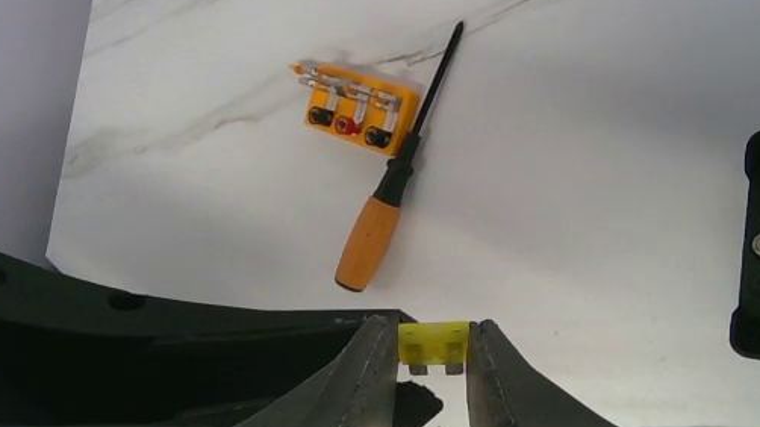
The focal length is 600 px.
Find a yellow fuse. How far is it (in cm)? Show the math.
Pixel: (436, 342)
Edge pixels: (433, 323), (433, 364)
Size in the image = 364 − 323 = 41 px
Real size ≈ 1.0 cm
Depth = focal length × real size / size in the image = 600 × 1.0 / 41 = 14.6 cm
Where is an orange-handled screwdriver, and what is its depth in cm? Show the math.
Pixel: (373, 229)
Edge pixels: (348, 289), (460, 21)
Size in the image = √((460 − 348)² + (289 − 21)²) = 290 px
Real size ≈ 16.2 cm
Depth = focal length × real size / size in the image = 600 × 16.2 / 290 = 33.5 cm
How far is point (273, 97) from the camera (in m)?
0.409
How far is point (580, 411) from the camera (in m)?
0.088
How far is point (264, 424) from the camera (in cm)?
8.0
